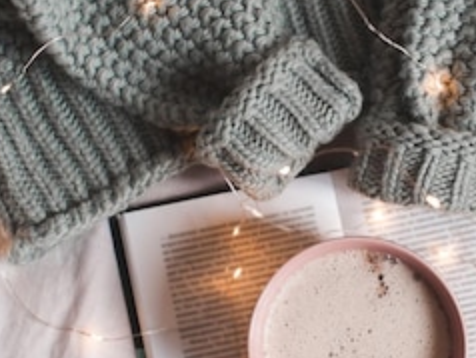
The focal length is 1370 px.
How much distance lies between the ribbed sweater cuff located at (279, 119) and the pink ceramic mug located at (361, 349), point to point?
They're about 5.1 in apart.
The ribbed sweater cuff located at (279, 119): how long?
Maybe 3.1 in.
Find the depth of the pink ceramic mug.
Depth: 28.4 in.
Give the depth of the ribbed sweater cuff located at (279, 119) relative to the camera.
Depth: 27.6 in.
